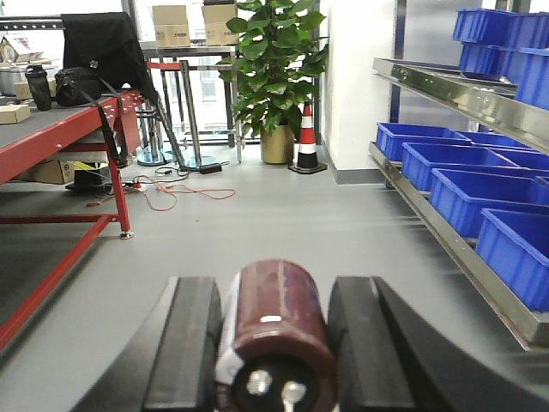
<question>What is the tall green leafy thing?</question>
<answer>A potted plant</answer>
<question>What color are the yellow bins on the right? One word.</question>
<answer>Blue</answer>
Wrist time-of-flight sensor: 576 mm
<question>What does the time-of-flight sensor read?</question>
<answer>The time-of-flight sensor reads 576 mm.</answer>
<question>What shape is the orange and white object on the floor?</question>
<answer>It is shaped like a cone.</answer>
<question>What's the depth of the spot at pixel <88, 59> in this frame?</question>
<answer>2.38 m</answer>
